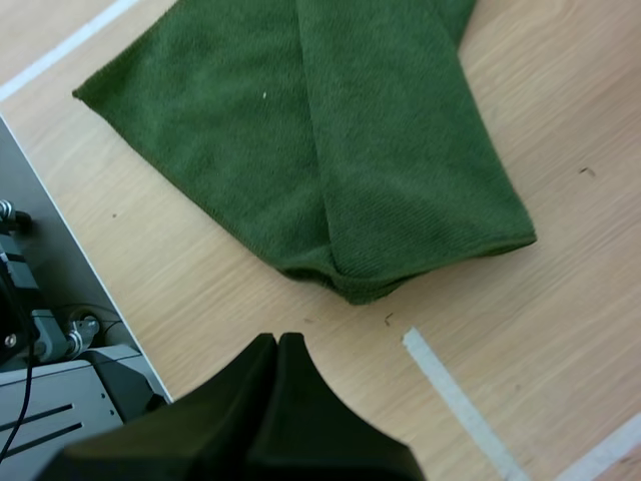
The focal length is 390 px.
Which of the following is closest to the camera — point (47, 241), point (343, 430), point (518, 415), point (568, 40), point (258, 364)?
point (343, 430)

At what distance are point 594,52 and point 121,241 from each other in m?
0.34

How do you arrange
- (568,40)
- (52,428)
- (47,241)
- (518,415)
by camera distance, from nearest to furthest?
(518,415)
(568,40)
(52,428)
(47,241)

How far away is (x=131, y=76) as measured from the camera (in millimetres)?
283

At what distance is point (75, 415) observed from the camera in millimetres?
747

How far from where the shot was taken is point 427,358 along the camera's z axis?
0.23 m

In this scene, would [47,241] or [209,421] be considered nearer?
[209,421]

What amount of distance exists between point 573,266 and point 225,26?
287mm

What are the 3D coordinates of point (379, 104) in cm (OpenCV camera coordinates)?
(3.5, -8.9, 24.8)

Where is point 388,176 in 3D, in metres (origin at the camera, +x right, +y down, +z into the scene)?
(0.039, -0.042, 0.241)

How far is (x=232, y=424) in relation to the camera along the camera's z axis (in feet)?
0.21

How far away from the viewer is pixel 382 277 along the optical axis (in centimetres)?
21.6

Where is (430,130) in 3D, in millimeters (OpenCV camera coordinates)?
(66, -71, 242)

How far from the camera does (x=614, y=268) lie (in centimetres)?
23.2

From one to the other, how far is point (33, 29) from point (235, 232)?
0.25 meters

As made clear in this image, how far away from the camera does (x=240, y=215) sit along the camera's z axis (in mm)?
248

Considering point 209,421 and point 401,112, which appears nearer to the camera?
point 209,421

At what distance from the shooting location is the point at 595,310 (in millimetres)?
229

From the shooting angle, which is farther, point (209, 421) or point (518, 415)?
point (518, 415)

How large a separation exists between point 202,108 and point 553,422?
0.30m

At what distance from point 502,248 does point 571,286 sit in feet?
0.17

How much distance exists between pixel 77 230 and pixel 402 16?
26.5cm

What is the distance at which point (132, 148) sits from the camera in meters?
0.28
